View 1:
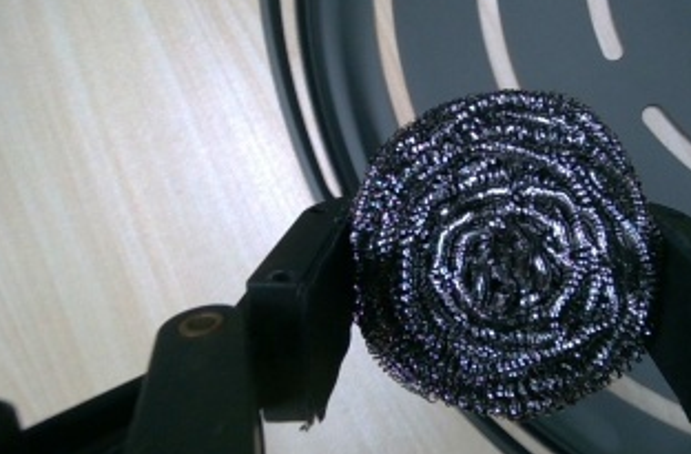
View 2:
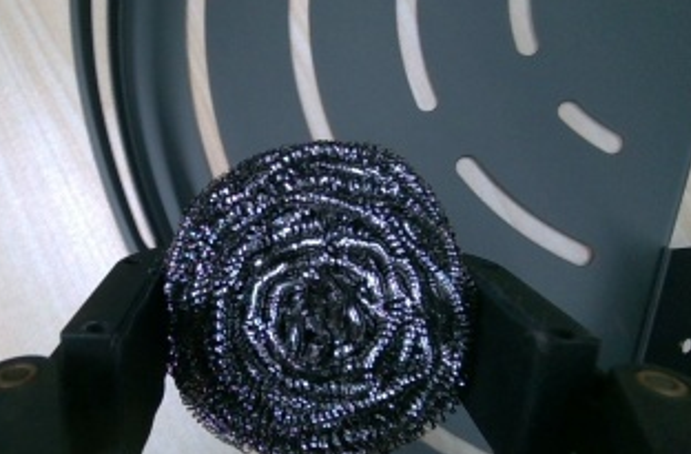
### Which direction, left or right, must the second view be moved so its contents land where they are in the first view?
right

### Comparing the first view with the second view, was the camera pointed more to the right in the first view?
no

